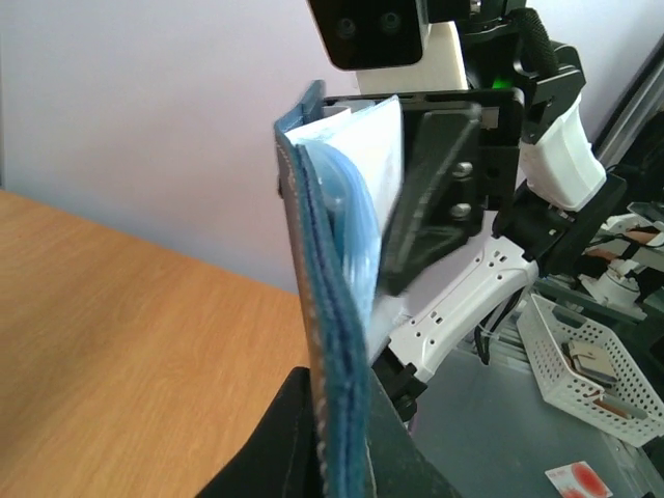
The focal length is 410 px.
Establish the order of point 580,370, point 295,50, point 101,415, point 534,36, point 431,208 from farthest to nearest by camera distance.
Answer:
point 580,370, point 295,50, point 101,415, point 534,36, point 431,208

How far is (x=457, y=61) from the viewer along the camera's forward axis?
0.180 metres

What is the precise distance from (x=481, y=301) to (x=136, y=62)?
2.094 feet

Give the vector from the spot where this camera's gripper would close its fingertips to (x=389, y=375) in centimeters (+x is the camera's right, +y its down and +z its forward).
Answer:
(7.1, 11.9, 38.4)

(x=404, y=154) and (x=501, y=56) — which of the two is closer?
(x=404, y=154)

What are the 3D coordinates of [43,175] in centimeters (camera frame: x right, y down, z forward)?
(-54.0, -13.3, 76.0)

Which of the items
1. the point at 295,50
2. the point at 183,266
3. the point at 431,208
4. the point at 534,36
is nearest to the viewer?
the point at 431,208

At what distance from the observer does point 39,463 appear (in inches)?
15.89

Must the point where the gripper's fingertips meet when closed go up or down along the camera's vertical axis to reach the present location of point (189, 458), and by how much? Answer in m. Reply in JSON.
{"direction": "down", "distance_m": 0.207}

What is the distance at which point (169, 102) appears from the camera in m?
0.680

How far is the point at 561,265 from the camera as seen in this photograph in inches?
18.02

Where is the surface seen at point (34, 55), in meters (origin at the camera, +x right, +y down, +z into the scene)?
(-0.485, -0.315, 0.665)

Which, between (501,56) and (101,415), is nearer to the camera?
(501,56)

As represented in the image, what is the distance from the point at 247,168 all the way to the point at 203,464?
1.527 ft

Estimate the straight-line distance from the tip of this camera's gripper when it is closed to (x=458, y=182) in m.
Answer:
0.121

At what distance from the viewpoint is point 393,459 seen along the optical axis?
0.057 metres

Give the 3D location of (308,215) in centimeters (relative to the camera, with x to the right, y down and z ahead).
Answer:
(-0.4, -0.6, 8.1)

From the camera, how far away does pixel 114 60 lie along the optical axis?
65.9 cm

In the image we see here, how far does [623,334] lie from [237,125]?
50.24 inches

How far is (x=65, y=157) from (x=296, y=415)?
0.844 meters

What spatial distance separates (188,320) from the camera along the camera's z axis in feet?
2.087

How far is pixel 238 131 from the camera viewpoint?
69.1cm

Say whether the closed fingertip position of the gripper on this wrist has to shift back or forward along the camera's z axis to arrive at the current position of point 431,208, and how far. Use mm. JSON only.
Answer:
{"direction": "forward", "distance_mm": 58}

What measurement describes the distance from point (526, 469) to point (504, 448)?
38mm

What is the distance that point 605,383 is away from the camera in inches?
32.21

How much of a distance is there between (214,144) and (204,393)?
0.410 meters

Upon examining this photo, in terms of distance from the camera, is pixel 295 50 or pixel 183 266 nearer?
pixel 295 50
